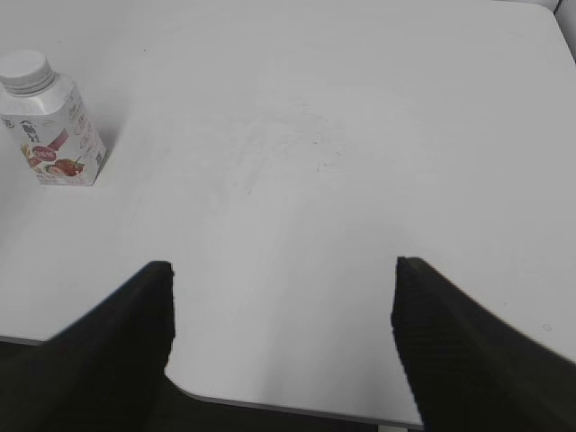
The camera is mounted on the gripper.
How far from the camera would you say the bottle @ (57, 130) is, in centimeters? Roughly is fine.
Approx. 39 cm
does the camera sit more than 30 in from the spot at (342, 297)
No
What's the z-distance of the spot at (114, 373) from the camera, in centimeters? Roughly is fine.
Approx. 8 cm
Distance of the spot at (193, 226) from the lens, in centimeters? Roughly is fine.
Approx. 41 cm
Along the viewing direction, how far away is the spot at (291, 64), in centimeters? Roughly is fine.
Approx. 57 cm
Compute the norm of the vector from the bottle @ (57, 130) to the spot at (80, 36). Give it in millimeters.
Approx. 278 mm
